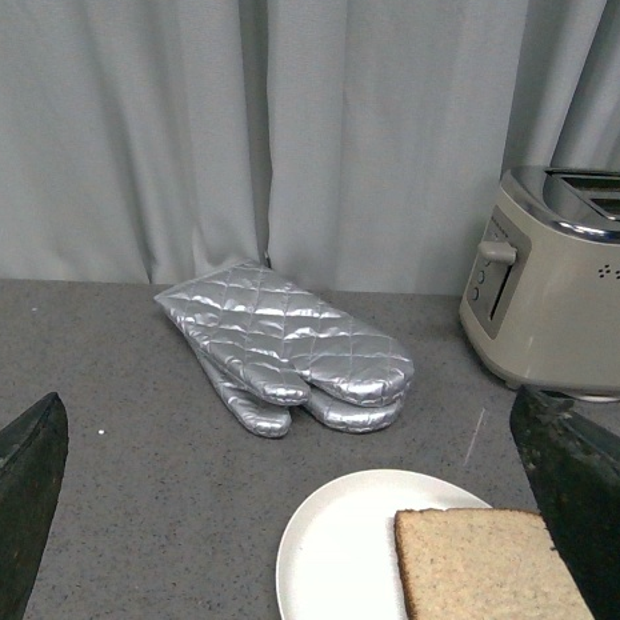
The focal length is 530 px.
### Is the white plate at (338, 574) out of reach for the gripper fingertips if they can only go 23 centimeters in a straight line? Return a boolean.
True

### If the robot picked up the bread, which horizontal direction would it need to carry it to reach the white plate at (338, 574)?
left

